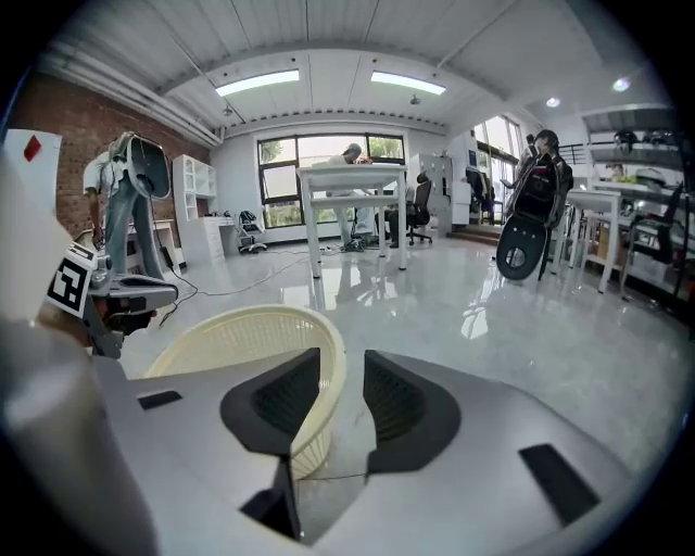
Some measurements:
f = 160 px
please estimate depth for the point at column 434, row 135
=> 3155 mm
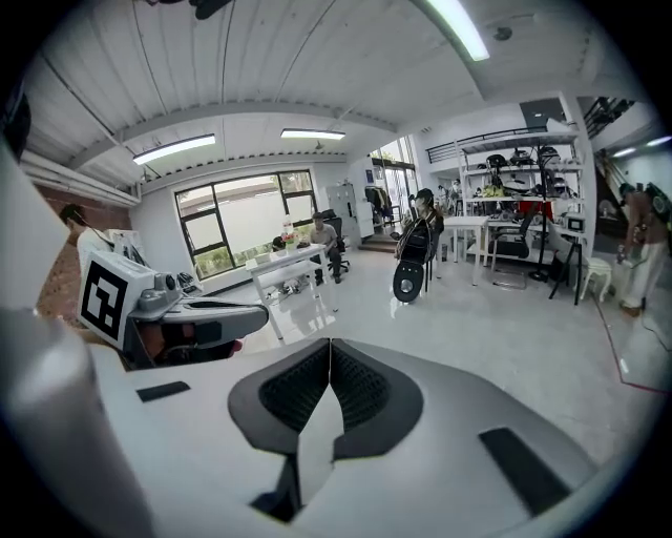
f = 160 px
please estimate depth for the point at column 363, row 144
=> 3623 mm
